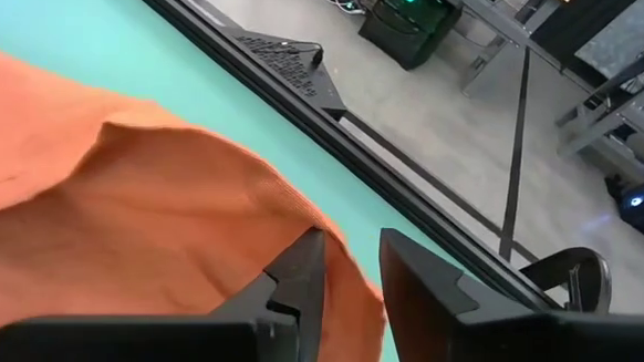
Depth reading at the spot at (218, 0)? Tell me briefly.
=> Estimated at 6.5 feet.
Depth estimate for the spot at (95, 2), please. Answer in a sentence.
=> I'd say 1.0 feet.
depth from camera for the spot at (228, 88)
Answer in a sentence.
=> It's roughly 1.0 feet from the lens.
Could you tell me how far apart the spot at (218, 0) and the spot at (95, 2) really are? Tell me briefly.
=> Around 6.3 feet.
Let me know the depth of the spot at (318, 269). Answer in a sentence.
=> The spot at (318, 269) sits about 0.3 feet away.
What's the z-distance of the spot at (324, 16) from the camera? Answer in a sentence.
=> I'd say 7.8 feet.
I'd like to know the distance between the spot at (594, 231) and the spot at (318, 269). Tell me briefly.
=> Around 8.8 feet, point to point.
